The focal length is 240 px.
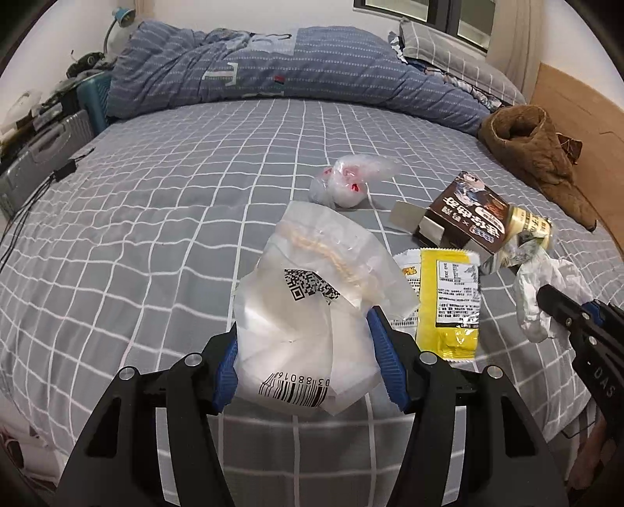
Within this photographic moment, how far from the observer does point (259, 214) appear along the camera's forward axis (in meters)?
0.254

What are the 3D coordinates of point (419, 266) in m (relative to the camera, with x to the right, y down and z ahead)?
(0.087, 0.008, 0.177)

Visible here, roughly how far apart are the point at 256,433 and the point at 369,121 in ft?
2.293

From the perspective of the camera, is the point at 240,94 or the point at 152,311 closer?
the point at 152,311

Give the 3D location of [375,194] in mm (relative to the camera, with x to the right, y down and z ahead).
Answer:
(86, -81, 300)

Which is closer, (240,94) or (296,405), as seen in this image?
(296,405)

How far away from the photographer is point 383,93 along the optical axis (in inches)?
25.10

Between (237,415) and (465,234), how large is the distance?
0.242 m

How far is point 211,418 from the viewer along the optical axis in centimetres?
11.8

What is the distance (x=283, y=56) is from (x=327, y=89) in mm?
185

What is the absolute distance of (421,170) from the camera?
0.380 metres

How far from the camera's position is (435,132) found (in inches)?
23.98

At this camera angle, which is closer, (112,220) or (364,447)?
(364,447)

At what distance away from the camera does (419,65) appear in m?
0.607

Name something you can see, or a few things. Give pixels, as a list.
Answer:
- clear plastic bag [304,311]

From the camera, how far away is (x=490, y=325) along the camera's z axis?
175 mm

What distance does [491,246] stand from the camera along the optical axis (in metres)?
0.186

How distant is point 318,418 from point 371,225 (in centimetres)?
19.7
